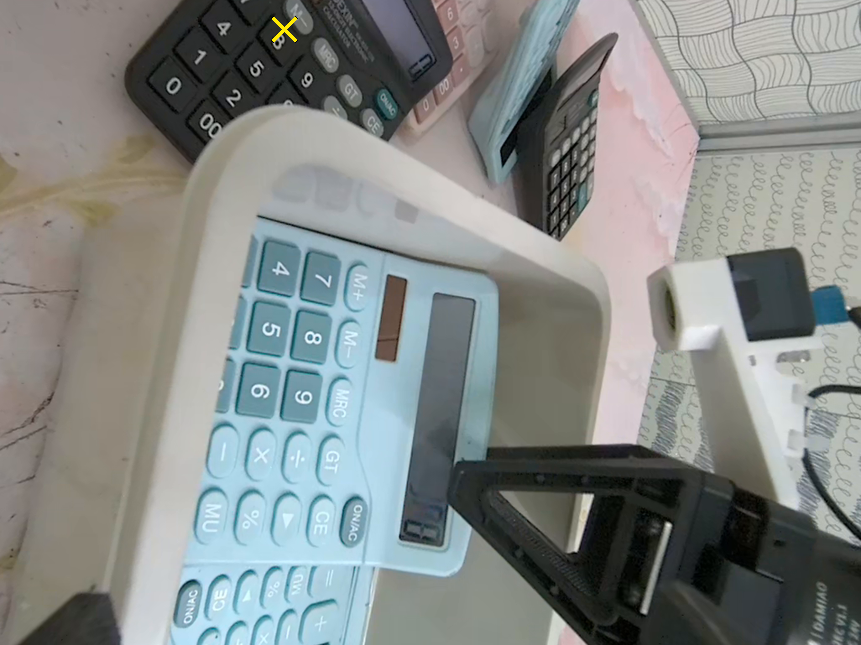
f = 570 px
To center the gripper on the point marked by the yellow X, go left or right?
Left.

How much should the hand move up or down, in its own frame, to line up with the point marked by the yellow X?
Up: 0.076 m.

